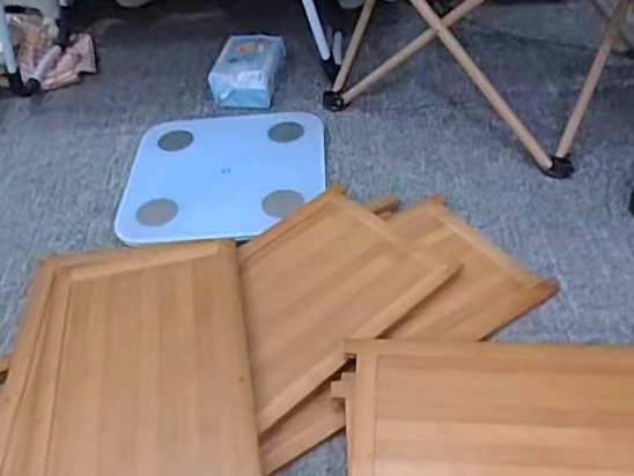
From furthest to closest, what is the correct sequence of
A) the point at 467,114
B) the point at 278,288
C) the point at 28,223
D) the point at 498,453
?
1. the point at 467,114
2. the point at 28,223
3. the point at 278,288
4. the point at 498,453

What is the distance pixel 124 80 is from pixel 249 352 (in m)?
0.74

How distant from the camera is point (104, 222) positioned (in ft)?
3.18

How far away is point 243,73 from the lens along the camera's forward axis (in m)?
1.12

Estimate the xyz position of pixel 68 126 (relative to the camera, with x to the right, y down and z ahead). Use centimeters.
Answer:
(-44.0, -19.8, 116.6)

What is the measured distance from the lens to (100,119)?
1174 millimetres

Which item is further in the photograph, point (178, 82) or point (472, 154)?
point (178, 82)

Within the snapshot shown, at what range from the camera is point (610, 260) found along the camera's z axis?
82.0 centimetres

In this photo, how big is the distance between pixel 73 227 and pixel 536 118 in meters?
0.73

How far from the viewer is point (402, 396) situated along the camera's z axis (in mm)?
668

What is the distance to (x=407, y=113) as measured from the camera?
1.10 metres

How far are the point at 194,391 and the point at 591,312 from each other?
1.504 ft

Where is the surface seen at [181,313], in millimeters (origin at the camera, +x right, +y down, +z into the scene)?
(-158, 88, 763)

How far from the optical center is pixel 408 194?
950mm

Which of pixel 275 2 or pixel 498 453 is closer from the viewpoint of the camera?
pixel 498 453

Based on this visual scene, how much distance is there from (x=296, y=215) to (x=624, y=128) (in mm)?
529

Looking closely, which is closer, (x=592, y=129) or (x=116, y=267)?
(x=116, y=267)

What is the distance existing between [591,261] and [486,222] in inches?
5.64

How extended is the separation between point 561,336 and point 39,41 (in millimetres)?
1171

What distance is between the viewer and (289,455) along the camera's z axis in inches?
26.07

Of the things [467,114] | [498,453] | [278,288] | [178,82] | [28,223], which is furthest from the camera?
[178,82]

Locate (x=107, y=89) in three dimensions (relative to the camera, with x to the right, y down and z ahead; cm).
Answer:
(-39.3, -27.8, 123.0)

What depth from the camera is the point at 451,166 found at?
989 mm
